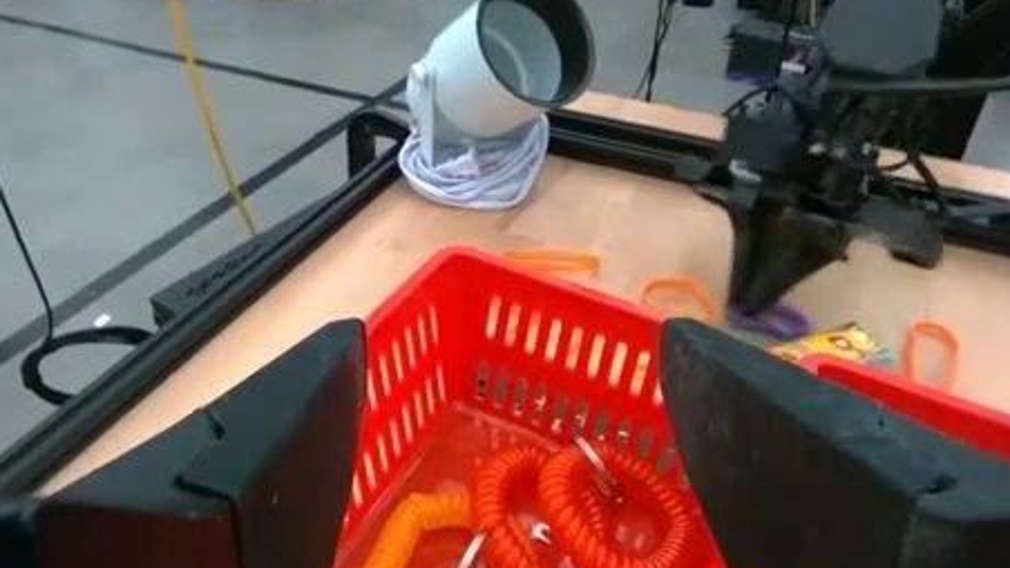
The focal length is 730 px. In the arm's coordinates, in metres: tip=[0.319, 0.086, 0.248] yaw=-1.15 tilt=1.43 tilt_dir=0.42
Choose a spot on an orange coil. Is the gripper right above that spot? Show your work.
Orange coil: pixel (557, 510)
Spot straight below the gripper: below the image
Gap right in the image ~ 0.022 m
Gap up in the image ~ 0.044 m
Image right, in the arm's axes = (cos(yaw), sin(yaw)) = (cos(-1.15), sin(-1.15)) = (0.408, -0.913)
Image up, in the arm's axes = (-sin(yaw), cos(yaw)) = (0.913, 0.408)
Move = gap right * image right + gap up * image up = 0.022 * (0.408, -0.913) + 0.044 * (0.913, 0.408) = (0.049, -0.002) m
Target = tip + move = (0.319, 0.086) + (0.049, -0.002) = (0.368, 0.084) m
Distance to move = sqrt(0.049**2 + (-0.002)**2) = 0.049 m
Lined up (within 0.02 m)? 0.049 >= 0.02, so no
